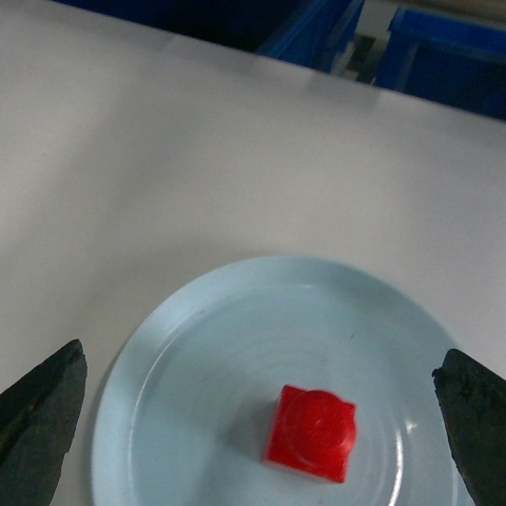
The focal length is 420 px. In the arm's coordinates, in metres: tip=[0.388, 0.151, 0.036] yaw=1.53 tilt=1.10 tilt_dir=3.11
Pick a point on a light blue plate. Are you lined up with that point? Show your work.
Light blue plate: pixel (228, 359)
Spot straight below the gripper: (245, 440)
Gap right in the picture ≈ -0.009 m
Gap up in the picture ≈ 0.039 m
Picture right, in the arm's axes = (cos(yaw), sin(yaw)) = (cos(1.53), sin(1.53)) = (0.041, 0.999)
Picture up, in the arm's axes = (-sin(yaw), cos(yaw)) = (-0.999, 0.041)
Move = gap right * picture right + gap up * picture up = -0.009 * (0.041, 0.999) + 0.039 * (-0.999, 0.041) = (-0.039, -0.007) m
Target = tip + move = (0.388, 0.151) + (-0.039, -0.007) = (0.349, 0.144) m
Length of the move = sqrt((-0.039)^2 + (-0.007)^2) = 0.040 m
Lined up (within 0.02 m)? 0.040 >= 0.02, so no
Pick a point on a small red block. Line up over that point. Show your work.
Small red block: pixel (311, 432)
Spot straight below the gripper: (245, 440)
Gap right in the picture ≈ 0.022 m
Gap up in the picture ≈ -0.005 m
Picture right, in the arm's axes = (cos(yaw), sin(yaw)) = (cos(1.53), sin(1.53)) = (0.041, 0.999)
Picture up, in the arm's axes = (-sin(yaw), cos(yaw)) = (-0.999, 0.041)
Move = gap right * picture right + gap up * picture up = 0.022 * (0.041, 0.999) + (-0.005) * (-0.999, 0.041) = (0.006, 0.022) m
Target = tip + move = (0.388, 0.151) + (0.006, 0.022) = (0.394, 0.173) m
Length of the move = sqrt(0.006^2 + 0.022^2) = 0.023 m
Already lined up (within 0.02 m)? 0.023 >= 0.02, so no
